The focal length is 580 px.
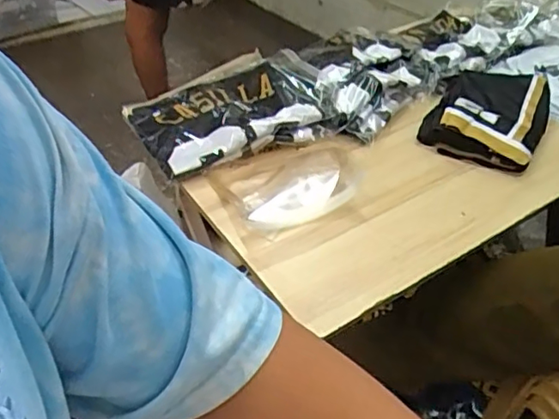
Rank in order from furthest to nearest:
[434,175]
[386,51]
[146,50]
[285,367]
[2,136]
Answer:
[146,50] > [386,51] > [434,175] > [285,367] > [2,136]

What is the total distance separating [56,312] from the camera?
25.5cm

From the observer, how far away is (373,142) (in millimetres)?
1045

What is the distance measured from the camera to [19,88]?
0.814 ft

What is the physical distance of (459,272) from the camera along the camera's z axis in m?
0.95

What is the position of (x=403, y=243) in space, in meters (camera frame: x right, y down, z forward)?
(0.184, 0.050, 0.867)

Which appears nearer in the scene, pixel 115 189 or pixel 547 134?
pixel 115 189

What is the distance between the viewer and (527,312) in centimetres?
85.5

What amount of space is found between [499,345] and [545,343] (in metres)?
0.07

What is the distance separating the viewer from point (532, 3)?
3.959 ft

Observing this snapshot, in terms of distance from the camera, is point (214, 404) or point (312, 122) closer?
point (214, 404)

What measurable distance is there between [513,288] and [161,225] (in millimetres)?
703

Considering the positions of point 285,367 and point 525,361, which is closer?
point 285,367

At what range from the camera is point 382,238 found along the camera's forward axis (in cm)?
87.9

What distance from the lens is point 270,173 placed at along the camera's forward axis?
3.142 ft

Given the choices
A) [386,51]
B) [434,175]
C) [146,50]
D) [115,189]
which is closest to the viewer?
[115,189]

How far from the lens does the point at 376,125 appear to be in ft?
3.50

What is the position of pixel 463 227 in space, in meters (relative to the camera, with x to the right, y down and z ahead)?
(0.287, 0.029, 0.911)

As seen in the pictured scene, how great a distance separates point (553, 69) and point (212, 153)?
2.435 ft

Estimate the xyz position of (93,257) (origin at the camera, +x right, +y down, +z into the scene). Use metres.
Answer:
(-0.083, 0.021, 0.259)

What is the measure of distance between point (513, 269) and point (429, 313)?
0.500ft

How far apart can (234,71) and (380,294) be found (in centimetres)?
54.5

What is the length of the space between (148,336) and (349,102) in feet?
2.78
